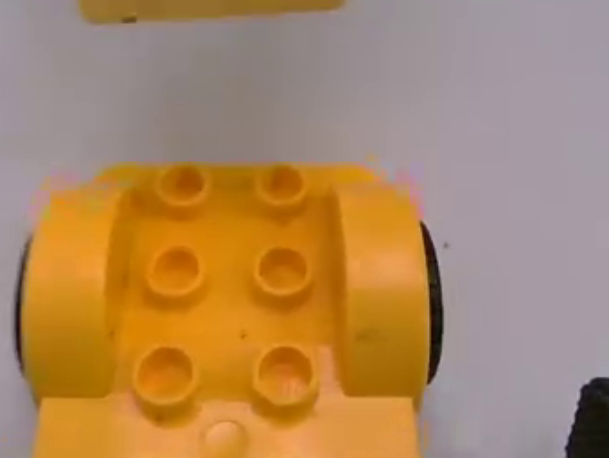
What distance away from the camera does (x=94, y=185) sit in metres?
0.108

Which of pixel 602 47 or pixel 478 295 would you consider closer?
pixel 478 295

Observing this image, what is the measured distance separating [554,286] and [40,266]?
9.3cm

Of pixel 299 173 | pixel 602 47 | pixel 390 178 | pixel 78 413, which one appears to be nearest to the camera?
pixel 78 413

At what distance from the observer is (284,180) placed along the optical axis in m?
0.118

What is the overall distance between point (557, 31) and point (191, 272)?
0.406ft

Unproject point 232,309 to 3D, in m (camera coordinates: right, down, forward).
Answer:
(-0.011, 0.012, 0.105)

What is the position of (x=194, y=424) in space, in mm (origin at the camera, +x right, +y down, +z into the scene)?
(-15, 26, 95)

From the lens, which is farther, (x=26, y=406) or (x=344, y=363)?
(x=26, y=406)

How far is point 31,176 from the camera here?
0.146 m

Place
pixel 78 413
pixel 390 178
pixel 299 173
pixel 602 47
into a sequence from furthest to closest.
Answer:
pixel 602 47 > pixel 390 178 > pixel 299 173 > pixel 78 413

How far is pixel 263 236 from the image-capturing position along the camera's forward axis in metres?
0.112

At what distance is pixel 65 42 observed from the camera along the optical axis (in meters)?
0.170

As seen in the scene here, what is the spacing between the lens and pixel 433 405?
12.2 cm

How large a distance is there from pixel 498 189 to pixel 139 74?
0.284 ft

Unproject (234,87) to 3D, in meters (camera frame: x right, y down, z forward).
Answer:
(-0.017, -0.034, 0.163)

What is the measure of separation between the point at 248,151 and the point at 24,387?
65 millimetres

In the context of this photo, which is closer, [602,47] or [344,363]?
[344,363]

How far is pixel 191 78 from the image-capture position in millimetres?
164

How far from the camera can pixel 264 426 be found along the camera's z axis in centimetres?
9.5

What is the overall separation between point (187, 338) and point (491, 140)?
0.287 ft

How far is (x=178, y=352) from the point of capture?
0.097m

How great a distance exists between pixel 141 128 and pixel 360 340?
0.082 m
